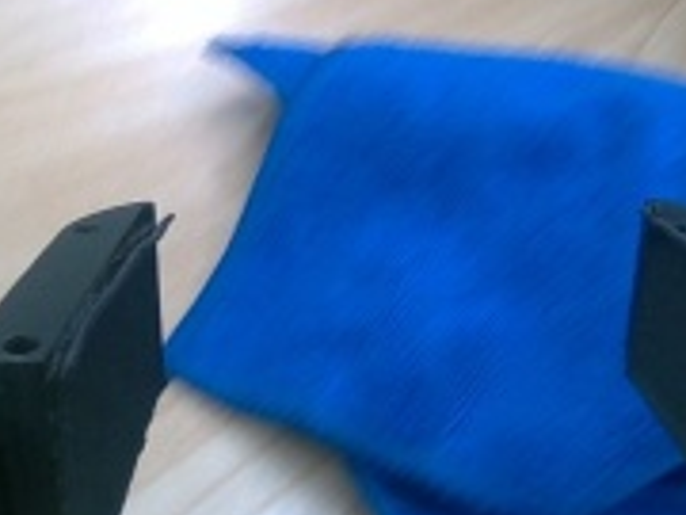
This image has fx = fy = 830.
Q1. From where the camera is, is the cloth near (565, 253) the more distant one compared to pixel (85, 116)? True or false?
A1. False.

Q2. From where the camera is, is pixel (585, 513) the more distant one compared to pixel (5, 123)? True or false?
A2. False.

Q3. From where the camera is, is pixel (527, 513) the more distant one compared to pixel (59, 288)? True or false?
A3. True.

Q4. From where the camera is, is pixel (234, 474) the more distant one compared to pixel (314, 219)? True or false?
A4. False.

